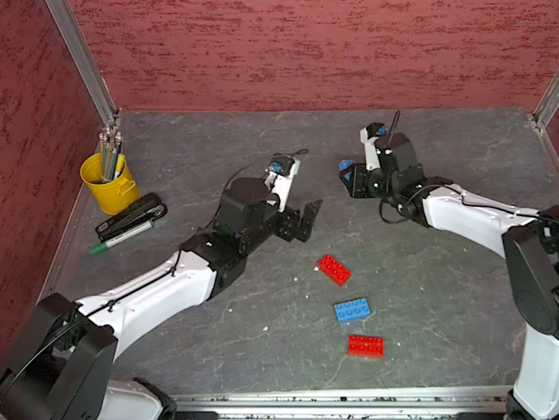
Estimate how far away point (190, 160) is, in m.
1.135
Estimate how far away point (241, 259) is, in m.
0.654
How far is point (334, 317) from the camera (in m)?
0.874
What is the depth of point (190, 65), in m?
1.147
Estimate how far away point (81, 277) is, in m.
0.939
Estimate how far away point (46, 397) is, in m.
0.433
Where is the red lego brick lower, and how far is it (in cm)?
(358, 346), 83.8 cm
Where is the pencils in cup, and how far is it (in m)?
(111, 149), 0.944 m
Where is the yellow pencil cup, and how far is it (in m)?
(113, 196), 0.978 m
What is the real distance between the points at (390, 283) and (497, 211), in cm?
39.7
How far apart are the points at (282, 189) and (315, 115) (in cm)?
52.6
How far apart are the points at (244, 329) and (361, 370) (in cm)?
23.3
